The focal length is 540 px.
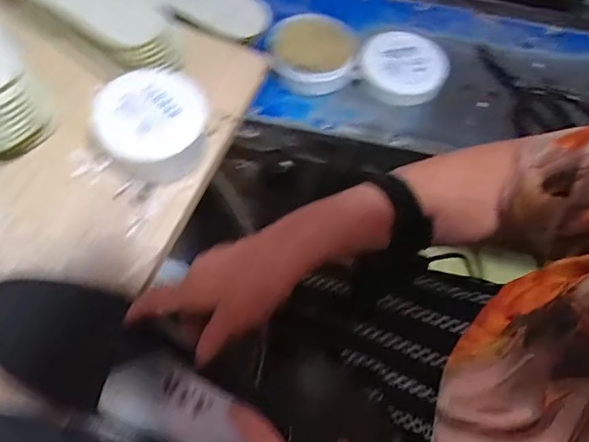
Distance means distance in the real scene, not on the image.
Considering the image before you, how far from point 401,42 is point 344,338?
1.195 feet

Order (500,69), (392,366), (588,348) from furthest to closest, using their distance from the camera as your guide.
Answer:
(500,69), (392,366), (588,348)

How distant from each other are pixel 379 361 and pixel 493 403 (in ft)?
0.84

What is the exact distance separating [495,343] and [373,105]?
37.8cm

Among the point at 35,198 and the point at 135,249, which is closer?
the point at 135,249

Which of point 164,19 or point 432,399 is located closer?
point 432,399

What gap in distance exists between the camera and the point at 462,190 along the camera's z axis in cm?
40.4

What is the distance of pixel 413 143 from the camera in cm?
61.7

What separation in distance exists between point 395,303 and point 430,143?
0.630 feet

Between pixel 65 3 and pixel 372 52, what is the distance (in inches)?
14.19

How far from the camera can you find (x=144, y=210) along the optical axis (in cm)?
53.2

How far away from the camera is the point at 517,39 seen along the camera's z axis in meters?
0.69

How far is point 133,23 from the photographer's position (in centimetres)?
61.7

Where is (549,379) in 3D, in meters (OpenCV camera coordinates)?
(0.136, 0.085, 0.287)

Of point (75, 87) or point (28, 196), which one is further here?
point (28, 196)

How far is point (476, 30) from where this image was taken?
0.69m

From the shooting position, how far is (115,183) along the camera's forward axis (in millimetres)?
524

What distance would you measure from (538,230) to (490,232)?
0.04 m

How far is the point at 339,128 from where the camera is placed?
627 millimetres

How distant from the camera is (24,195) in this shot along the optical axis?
64.4 centimetres

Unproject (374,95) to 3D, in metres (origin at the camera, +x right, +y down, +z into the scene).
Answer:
(0.095, -0.149, 0.635)

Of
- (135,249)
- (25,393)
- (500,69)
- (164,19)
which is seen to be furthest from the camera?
(500,69)

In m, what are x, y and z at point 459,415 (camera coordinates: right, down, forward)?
(0.100, 0.119, 0.326)
